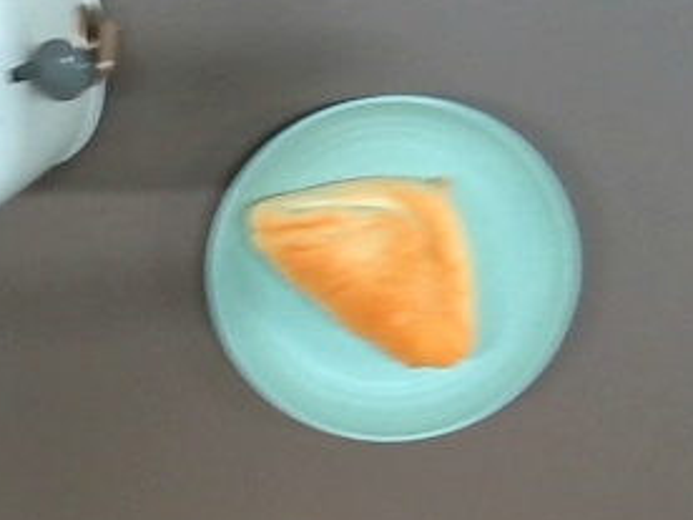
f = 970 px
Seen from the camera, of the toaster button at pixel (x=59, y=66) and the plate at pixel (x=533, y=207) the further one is the plate.
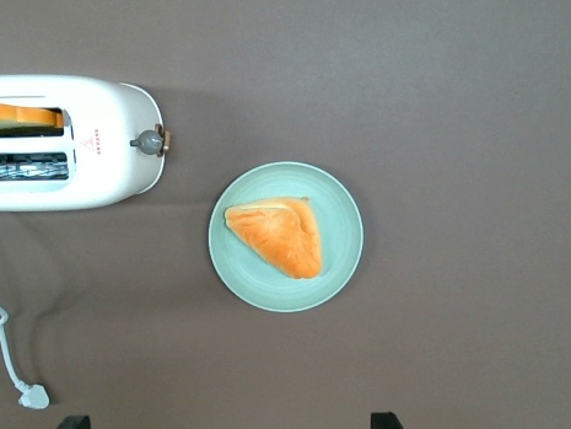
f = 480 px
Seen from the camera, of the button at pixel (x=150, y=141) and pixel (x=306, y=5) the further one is pixel (x=306, y=5).
